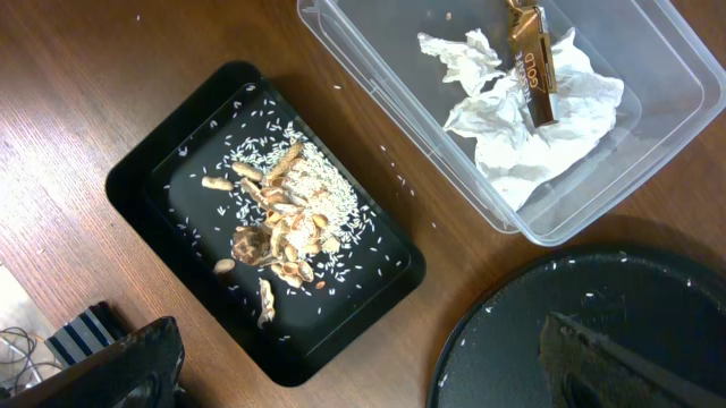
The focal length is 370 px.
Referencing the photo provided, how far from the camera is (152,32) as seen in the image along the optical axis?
0.38 meters

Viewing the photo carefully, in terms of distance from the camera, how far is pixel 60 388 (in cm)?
6.0

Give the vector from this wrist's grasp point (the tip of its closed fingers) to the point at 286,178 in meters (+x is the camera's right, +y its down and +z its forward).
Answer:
(-0.076, -0.060, 0.270)

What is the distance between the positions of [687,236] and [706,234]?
1.8 centimetres

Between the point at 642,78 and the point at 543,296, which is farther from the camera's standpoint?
the point at 543,296

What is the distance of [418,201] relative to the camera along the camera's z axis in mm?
378

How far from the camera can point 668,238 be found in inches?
14.84

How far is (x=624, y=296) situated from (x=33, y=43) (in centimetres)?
66.3

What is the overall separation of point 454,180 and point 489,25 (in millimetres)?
157

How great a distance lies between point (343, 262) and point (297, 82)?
0.19 m

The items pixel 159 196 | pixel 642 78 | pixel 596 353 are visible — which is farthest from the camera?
pixel 159 196

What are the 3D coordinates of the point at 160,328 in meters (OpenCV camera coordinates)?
(-0.048, 0.029, 0.086)

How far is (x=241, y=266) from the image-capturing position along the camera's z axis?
372 millimetres

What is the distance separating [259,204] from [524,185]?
0.26 metres

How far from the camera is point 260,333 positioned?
375mm

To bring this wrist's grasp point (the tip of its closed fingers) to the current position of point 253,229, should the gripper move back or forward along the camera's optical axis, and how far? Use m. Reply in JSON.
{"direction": "forward", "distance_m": 0.260}

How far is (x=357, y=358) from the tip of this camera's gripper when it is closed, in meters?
0.32

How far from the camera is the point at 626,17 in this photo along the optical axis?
29.7 centimetres

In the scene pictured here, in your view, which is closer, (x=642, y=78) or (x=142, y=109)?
(x=642, y=78)

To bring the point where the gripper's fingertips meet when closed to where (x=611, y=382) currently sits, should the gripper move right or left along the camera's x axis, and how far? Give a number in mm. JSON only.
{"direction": "right", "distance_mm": 48}

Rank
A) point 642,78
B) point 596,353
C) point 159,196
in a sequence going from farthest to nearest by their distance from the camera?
point 159,196, point 642,78, point 596,353

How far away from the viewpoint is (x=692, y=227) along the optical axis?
1.235 ft

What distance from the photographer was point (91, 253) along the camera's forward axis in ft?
1.26

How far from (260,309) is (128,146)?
0.22 metres

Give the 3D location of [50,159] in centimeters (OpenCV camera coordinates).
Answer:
(-32.7, -4.8, 38.0)

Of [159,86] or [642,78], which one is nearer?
[642,78]

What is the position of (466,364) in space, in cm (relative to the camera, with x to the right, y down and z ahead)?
(10.7, 16.6, 38.2)
